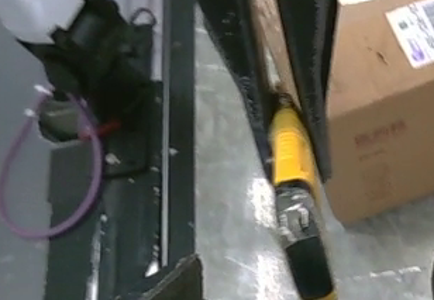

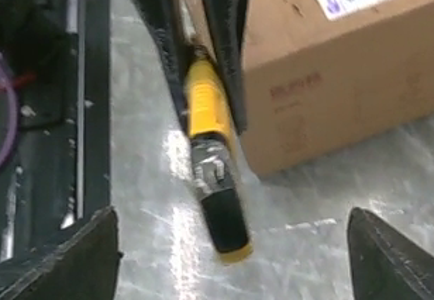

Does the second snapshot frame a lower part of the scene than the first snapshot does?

yes

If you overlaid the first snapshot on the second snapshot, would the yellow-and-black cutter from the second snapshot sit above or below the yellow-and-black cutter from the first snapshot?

above

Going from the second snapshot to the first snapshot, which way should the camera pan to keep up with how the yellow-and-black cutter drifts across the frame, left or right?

right

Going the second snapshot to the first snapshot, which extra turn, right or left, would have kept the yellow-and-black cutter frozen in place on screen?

right

